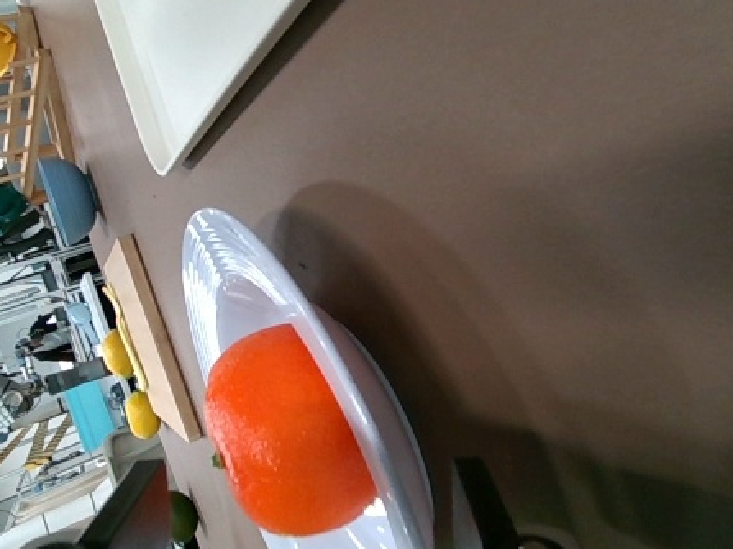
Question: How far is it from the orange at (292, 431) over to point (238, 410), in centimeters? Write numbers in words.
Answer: two centimetres

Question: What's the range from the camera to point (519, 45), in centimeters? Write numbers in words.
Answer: thirteen centimetres

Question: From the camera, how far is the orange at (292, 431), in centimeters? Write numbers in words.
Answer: twenty-one centimetres

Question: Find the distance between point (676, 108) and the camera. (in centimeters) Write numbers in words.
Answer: ten centimetres

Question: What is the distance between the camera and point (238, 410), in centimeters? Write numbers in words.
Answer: twenty-one centimetres

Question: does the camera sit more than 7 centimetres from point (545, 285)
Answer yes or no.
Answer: yes

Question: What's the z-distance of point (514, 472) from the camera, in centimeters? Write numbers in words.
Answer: eighteen centimetres

